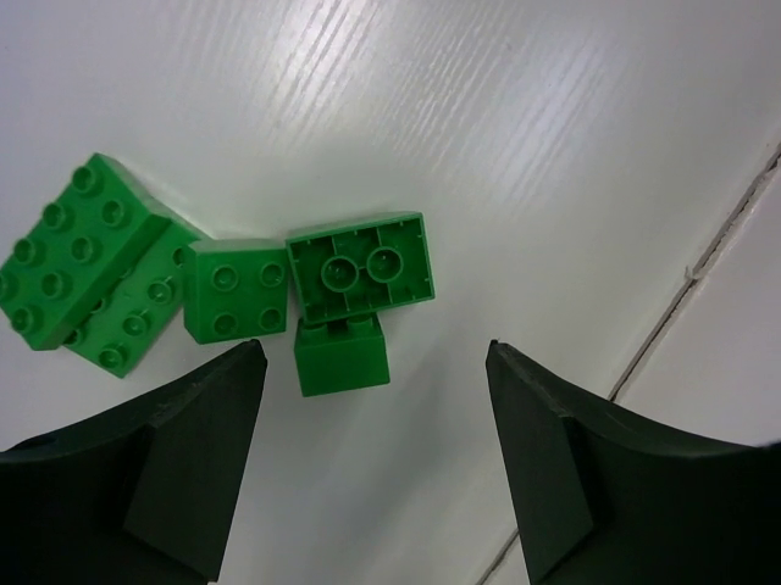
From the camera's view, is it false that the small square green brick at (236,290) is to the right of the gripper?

yes

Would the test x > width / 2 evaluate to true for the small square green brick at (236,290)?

no

